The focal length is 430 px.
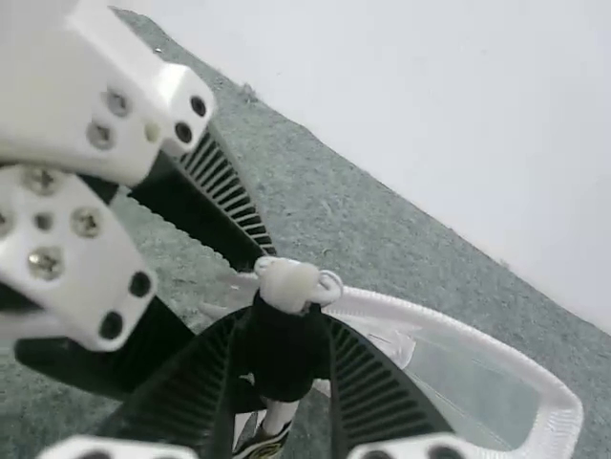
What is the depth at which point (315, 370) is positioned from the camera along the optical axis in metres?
0.119

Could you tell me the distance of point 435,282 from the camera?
1.291 ft

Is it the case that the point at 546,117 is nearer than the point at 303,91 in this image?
Yes

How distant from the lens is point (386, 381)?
3.75 inches

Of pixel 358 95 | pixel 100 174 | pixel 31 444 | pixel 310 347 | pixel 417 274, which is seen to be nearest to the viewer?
pixel 100 174

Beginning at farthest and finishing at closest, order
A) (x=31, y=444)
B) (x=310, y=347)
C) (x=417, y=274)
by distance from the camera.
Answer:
(x=417, y=274) > (x=31, y=444) > (x=310, y=347)

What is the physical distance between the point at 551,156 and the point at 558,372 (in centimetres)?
20.2

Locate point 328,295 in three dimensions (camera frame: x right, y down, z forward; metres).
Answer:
(0.004, 0.018, 0.120)

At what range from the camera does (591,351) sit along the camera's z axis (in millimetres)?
399

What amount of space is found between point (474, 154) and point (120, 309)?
1.440ft

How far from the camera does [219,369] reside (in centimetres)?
10.0

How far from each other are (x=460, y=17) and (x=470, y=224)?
0.214 m

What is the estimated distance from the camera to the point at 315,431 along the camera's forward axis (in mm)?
262

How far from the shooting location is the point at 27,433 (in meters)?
0.219

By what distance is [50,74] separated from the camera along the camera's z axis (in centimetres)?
8.0

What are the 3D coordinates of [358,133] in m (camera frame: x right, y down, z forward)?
(0.055, -0.120, 0.533)

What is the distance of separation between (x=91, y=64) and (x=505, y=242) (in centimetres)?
45.6

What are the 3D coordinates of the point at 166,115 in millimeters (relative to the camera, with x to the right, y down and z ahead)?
(-37, -29, 108)

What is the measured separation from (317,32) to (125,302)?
497 mm

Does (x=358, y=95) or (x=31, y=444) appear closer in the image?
(x=31, y=444)

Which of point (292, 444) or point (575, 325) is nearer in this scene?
point (292, 444)

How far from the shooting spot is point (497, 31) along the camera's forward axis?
0.412 meters

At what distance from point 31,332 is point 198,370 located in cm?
3.4
